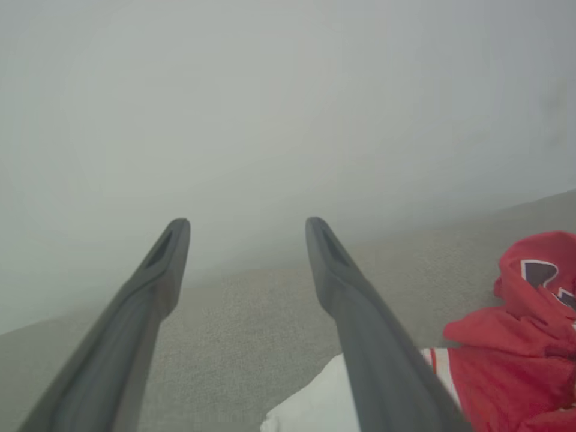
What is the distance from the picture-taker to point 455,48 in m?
0.543

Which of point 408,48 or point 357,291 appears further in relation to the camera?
point 408,48

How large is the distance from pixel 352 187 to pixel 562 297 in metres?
0.395

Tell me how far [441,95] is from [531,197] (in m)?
0.363

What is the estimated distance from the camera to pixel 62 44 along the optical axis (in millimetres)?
396

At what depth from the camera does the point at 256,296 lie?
36.2cm

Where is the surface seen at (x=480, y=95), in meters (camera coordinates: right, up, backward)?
(0.374, 0.234, -0.590)

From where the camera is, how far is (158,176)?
0.505 meters

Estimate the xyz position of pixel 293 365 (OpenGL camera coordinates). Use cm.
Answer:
(0.5, -13.1, -26.3)

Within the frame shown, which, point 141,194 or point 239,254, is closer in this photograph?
point 141,194

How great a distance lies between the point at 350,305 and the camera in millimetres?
75

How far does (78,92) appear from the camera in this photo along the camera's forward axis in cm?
42.5

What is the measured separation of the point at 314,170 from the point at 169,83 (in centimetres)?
29.6

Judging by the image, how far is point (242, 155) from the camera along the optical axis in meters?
0.525

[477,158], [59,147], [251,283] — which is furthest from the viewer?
[477,158]

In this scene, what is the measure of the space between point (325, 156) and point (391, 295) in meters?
0.309

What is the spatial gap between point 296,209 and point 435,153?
11.93 inches

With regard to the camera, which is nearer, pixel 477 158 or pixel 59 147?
pixel 59 147

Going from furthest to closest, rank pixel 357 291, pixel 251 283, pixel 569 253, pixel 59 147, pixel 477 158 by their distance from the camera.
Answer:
pixel 477 158, pixel 59 147, pixel 251 283, pixel 569 253, pixel 357 291

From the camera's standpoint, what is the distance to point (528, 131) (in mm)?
650

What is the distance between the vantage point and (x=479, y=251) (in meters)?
0.384

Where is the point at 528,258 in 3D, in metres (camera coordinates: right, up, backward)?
(0.189, -0.034, -0.245)

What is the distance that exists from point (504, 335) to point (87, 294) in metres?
0.659
